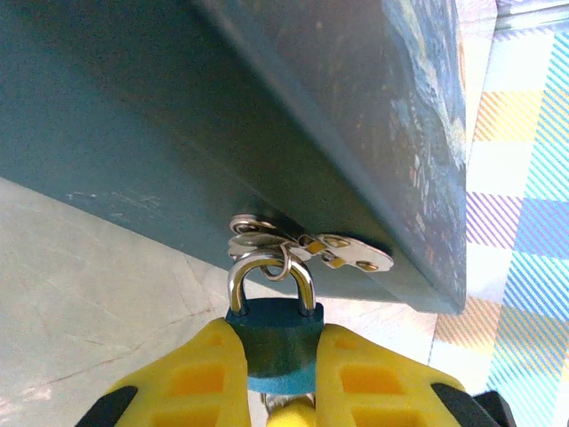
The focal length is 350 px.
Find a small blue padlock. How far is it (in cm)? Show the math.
Location: (272, 342)
Edge pixels: (228, 321), (323, 321)
Span in the image = 323 - 228 = 95 px
Actual span ~ 2.3 cm
Distance = focal length * actual span / span in the image = 350 * 2.3 / 95 = 8.5 cm
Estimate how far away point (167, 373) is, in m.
0.07
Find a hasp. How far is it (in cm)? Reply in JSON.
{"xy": [348, 253], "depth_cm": 7.1}
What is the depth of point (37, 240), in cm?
10.5
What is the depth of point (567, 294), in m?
0.51
